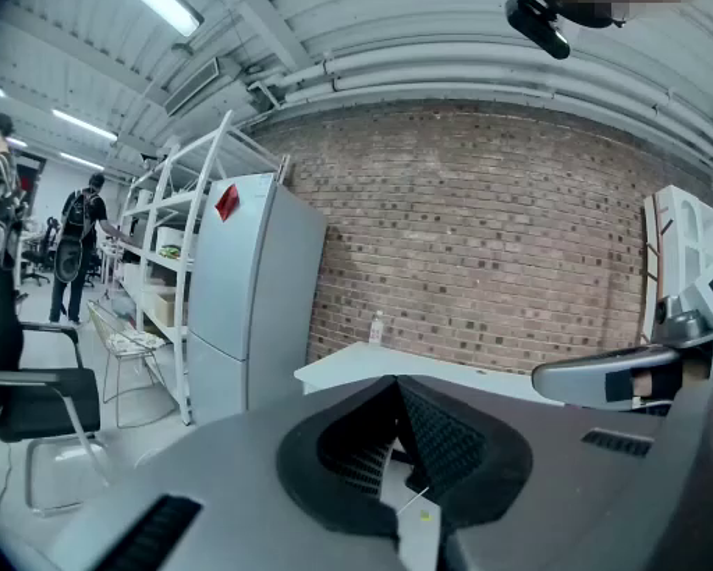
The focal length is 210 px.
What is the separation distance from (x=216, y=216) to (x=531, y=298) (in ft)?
5.628

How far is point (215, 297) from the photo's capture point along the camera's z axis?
95.5 centimetres

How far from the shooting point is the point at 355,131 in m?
1.379

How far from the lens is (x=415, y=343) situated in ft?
3.797

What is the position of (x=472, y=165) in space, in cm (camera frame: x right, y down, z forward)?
(69.0, -74.2, 104.1)

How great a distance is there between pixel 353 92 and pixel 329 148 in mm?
457

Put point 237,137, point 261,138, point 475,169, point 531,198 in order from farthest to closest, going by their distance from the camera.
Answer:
point 261,138 > point 237,137 > point 475,169 > point 531,198

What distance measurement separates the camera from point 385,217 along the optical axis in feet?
4.126

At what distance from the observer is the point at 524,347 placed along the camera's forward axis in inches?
35.65

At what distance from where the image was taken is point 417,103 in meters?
1.195

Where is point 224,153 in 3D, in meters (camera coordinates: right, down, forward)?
(-0.967, -0.912, 1.257)

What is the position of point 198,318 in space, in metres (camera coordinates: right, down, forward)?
(-0.842, 0.177, 1.012)

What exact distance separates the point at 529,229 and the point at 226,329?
64.88 inches

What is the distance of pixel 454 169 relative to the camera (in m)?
1.086

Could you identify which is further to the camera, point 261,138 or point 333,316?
point 261,138

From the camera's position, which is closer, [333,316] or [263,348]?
[263,348]

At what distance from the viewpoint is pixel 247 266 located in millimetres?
874

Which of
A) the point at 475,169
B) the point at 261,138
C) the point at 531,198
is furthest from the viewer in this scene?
the point at 261,138

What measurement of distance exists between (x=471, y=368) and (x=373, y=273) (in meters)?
0.785

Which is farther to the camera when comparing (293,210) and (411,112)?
(411,112)

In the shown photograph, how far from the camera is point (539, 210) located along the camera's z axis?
87.9 cm

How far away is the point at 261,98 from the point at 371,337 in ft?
7.468

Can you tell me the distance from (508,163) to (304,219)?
1265mm
